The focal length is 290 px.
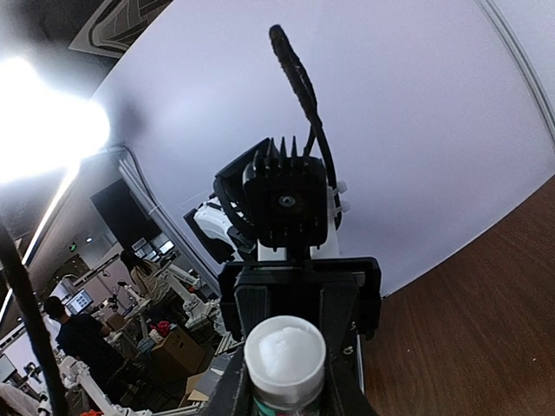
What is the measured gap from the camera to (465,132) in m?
0.593

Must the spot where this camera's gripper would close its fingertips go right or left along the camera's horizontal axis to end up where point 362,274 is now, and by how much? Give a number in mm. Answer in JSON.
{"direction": "right", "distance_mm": 47}

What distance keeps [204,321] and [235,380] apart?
55.22 inches

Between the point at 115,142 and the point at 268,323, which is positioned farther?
the point at 115,142

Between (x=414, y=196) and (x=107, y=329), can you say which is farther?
(x=107, y=329)

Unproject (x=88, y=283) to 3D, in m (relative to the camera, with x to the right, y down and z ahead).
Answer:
(-2.421, 0.974, 3.045)

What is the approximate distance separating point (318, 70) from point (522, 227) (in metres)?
0.579

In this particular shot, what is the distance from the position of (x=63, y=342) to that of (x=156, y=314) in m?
1.341

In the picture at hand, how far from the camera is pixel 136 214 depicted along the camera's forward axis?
0.837m

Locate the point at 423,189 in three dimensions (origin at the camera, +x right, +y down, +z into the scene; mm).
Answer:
(339, -40, 647)

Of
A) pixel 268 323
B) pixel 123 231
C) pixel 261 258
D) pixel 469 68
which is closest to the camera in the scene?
pixel 268 323

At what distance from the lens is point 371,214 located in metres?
0.683

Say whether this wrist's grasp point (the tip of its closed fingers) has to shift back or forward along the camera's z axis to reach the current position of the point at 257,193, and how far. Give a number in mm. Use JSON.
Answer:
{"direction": "forward", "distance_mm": 36}

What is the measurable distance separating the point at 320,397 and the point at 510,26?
2.760 feet

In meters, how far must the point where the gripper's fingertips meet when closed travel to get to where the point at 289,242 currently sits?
0.066

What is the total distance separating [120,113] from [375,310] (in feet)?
2.604

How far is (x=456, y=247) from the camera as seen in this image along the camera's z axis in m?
0.672

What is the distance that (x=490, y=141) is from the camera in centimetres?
58.7

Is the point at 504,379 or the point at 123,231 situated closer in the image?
the point at 504,379

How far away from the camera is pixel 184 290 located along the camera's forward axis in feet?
4.443

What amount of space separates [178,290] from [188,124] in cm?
96.6

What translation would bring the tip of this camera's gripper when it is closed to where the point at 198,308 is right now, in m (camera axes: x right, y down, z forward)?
(-0.415, 0.456, 1.267)

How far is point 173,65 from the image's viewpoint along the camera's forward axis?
644 millimetres

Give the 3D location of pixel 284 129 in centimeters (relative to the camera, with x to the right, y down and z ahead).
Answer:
(0.6, -17.4, 65.6)

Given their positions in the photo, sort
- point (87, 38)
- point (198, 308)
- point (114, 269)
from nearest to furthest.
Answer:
point (198, 308)
point (87, 38)
point (114, 269)

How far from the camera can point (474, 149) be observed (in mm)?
600

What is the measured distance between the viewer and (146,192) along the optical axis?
0.748 metres
